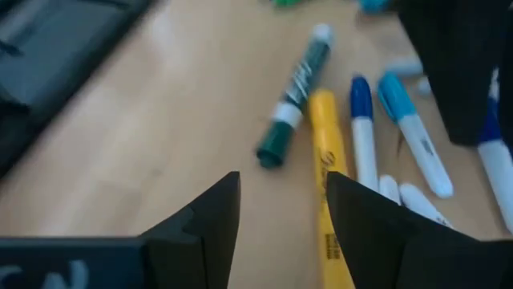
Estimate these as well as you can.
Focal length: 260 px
> From the wrist camera's point of view, how high or low is the dark green marker relative to the gripper's aim? Tell me briefly.
2.6 cm up in the wrist view.
> need to line the fingers up with the yellow highlighter, which way, left or right? Tell me briefly.
right
> Tell me which way, left or right, the TCP should go for the dark green marker. Tell me briefly.
My answer: right.
> How much does the wrist need to advance for the fingertips to be even with the yellow highlighter? Tell me briefly.
Roughly 3.4 cm.
> Along the line the hand is pointing, how far ahead of the fingertips does the dark green marker lie? Tell me briefly.
Looks like 6.8 cm.
